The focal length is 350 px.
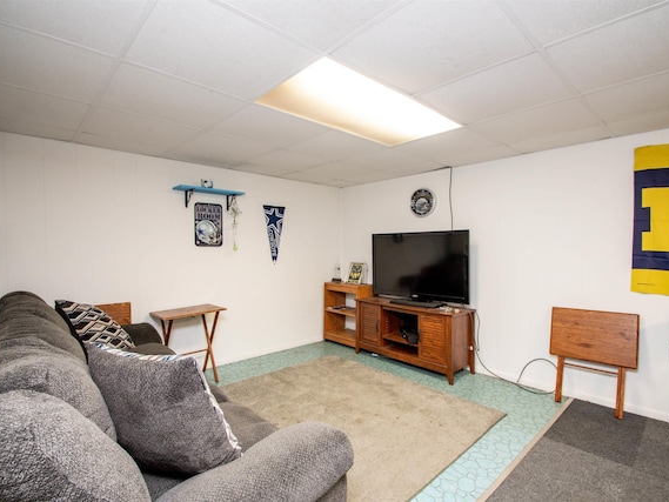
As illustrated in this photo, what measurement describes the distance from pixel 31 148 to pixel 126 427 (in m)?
2.92

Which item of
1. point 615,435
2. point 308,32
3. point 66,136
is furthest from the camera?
point 66,136

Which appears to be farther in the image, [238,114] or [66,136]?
[66,136]

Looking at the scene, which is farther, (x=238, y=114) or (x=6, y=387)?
(x=238, y=114)

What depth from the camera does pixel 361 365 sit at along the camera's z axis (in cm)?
394

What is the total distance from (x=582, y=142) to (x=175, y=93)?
3.23m

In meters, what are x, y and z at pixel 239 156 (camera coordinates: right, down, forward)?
(-0.96, -0.95, 3.57)

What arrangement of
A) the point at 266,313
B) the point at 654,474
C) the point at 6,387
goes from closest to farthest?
the point at 6,387, the point at 654,474, the point at 266,313

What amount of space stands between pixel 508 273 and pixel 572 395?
120 centimetres

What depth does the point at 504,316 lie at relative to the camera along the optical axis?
353 centimetres

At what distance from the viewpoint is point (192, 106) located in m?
2.33

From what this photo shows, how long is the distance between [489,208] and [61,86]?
3607 millimetres

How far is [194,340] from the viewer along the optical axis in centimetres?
385

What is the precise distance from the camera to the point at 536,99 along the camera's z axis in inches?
85.1

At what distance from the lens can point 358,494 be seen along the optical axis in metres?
1.91

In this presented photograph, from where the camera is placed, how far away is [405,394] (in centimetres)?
314

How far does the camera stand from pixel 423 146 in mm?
3168

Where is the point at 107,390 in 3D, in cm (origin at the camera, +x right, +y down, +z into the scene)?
(-76, 47, 120)

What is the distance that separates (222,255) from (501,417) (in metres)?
3.18

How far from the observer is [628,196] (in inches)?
110

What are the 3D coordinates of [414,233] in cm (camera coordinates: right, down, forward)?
(92, -20, 399)

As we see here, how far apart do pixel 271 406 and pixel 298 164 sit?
2.41m
